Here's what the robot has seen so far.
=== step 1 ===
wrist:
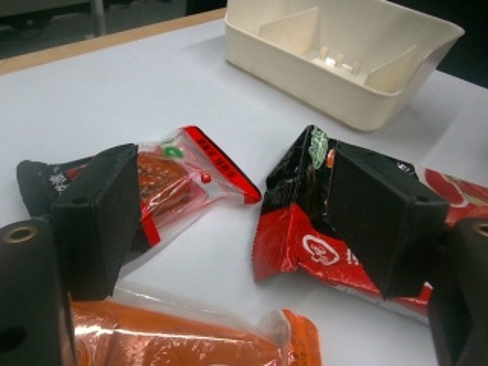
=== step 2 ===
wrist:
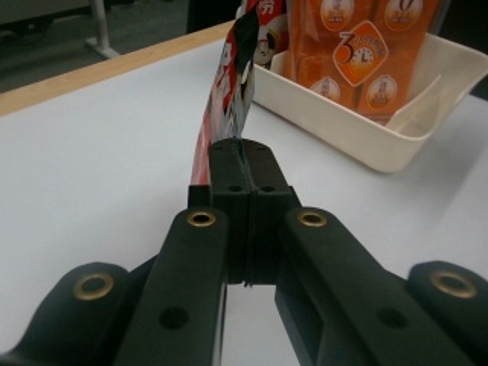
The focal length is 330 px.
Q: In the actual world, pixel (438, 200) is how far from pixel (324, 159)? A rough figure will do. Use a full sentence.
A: A string stretched from pixel (438, 200) to pixel (324, 159) would measure 111 mm.
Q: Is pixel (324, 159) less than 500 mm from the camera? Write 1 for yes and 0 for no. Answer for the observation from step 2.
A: 1
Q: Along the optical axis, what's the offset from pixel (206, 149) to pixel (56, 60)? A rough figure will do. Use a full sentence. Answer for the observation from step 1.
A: Along the optical axis, pixel (56, 60) lies beyond pixel (206, 149) by 95 mm.
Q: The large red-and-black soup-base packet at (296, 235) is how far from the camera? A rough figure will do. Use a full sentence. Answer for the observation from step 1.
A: The large red-and-black soup-base packet at (296, 235) has a depth from the camera of 218 mm.
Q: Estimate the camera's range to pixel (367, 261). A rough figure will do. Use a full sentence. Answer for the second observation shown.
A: Pixel (367, 261) lies at roughly 66 mm from the camera.
